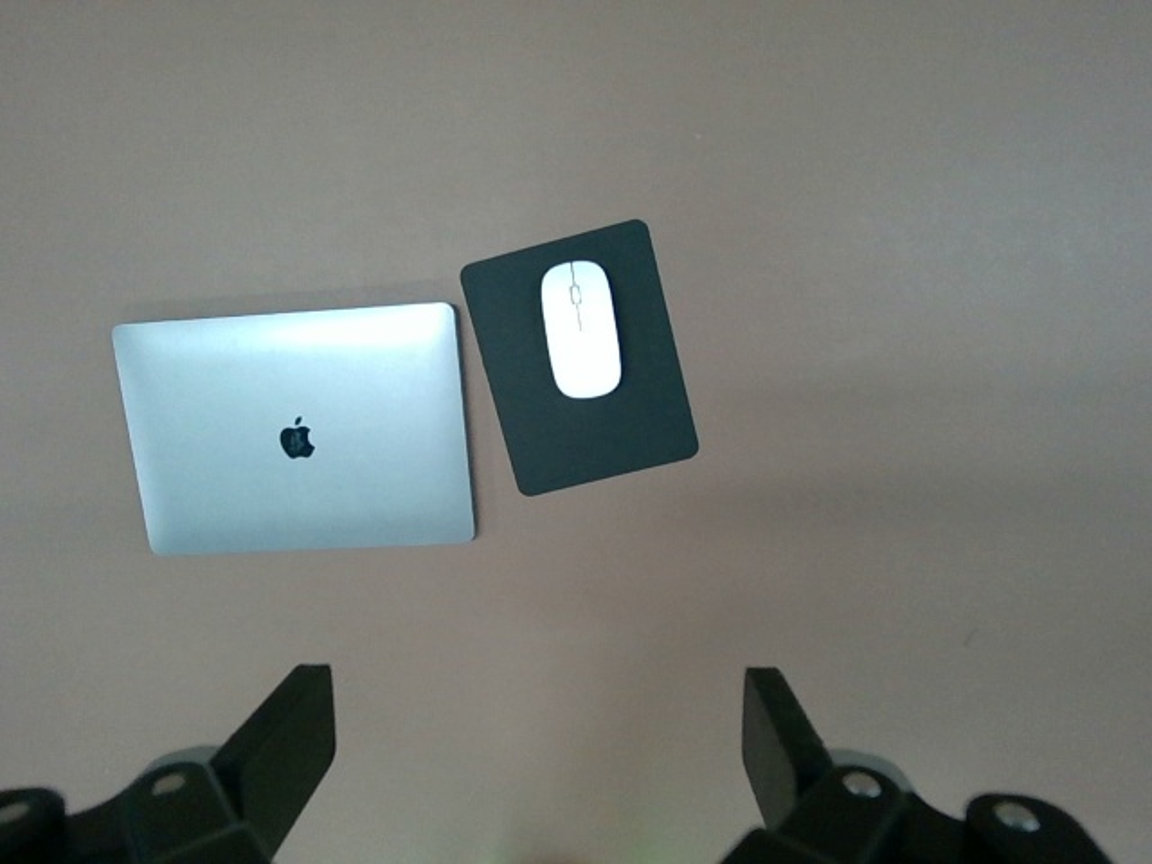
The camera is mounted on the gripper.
> If you stood facing the lens, would the white mouse seen at (573, 288) be on your right compared to the laptop seen at (290, 431)?
no
> Splitting the picture with one vertical line so the laptop seen at (290, 431) and the white mouse seen at (573, 288) land on different sides, which side gets the laptop seen at (290, 431): right or left?
left
> For a loop over y counting down from height-1 in top-left-origin pixel coordinates, which is reached first, the white mouse seen at (573, 288) or the laptop seen at (290, 431)?
the laptop
> Which would less easily pass through a narrow gap, the laptop seen at (290, 431) or the white mouse seen at (573, 288)?
the laptop
> Which of the white mouse seen at (573, 288) or the laptop seen at (290, 431) has the larger y coordinate if y increases downward in the image?
the laptop
